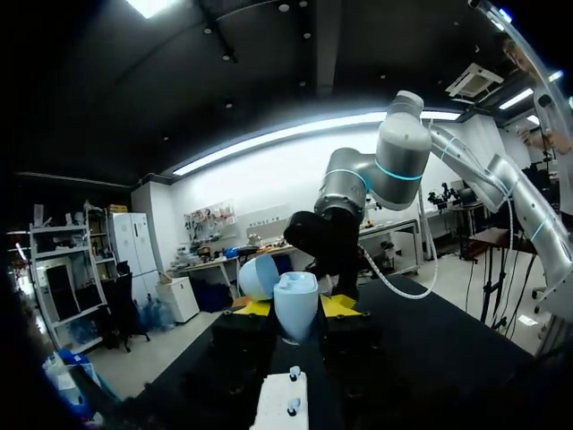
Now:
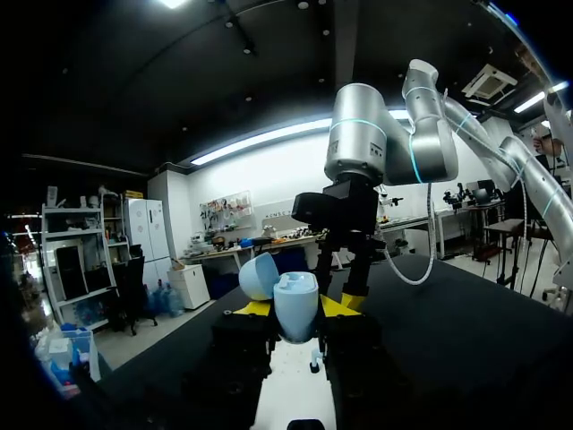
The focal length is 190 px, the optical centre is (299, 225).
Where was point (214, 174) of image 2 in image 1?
[197, 183]
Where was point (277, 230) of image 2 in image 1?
[262, 238]
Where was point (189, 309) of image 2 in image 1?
[179, 322]
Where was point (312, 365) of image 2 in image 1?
[289, 410]
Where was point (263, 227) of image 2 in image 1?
[248, 236]
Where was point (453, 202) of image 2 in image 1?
[438, 203]
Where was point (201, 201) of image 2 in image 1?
[185, 211]
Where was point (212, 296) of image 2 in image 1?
[201, 307]
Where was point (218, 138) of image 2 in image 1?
[199, 147]
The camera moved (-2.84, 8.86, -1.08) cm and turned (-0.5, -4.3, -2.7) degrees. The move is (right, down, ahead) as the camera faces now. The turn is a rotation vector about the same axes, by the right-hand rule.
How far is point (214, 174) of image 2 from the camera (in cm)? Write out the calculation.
Same point in image 1: (197, 183)
Lens distortion: too large to triangulate
Depth by eye ≈ 348.7 cm
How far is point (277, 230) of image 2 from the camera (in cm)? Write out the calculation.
Same point in image 1: (262, 238)
Lens distortion: small
Without the rotation = (262, 238) rotated by (0.5, 4.3, 2.7) degrees = (276, 235)
Disparity in y = 235 - 230 = 5 px, too small to triangulate
Depth by eye ≈ 320.4 cm
